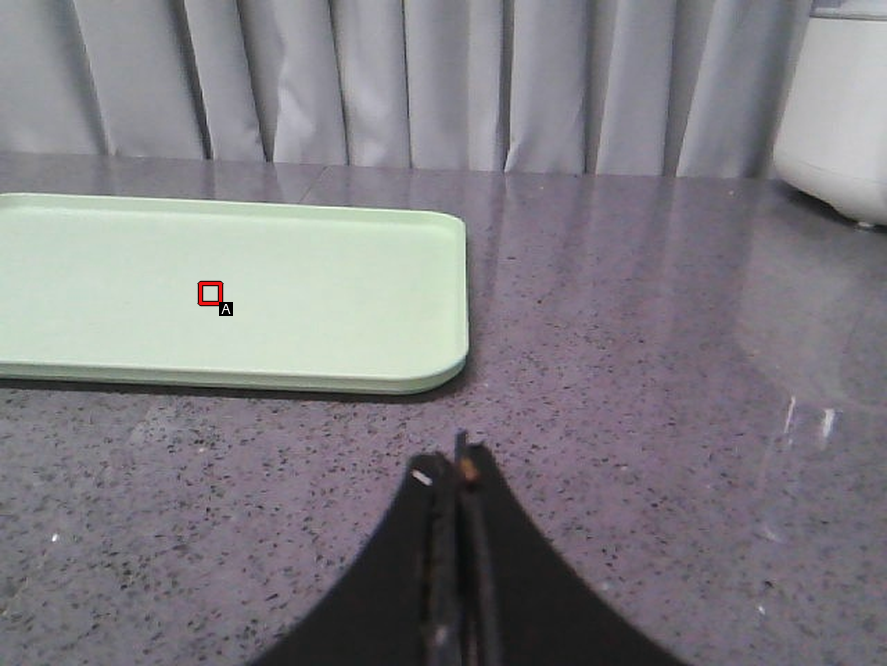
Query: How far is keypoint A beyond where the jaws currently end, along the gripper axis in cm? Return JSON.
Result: {"value_cm": 27.9}
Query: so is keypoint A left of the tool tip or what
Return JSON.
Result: {"value": true}
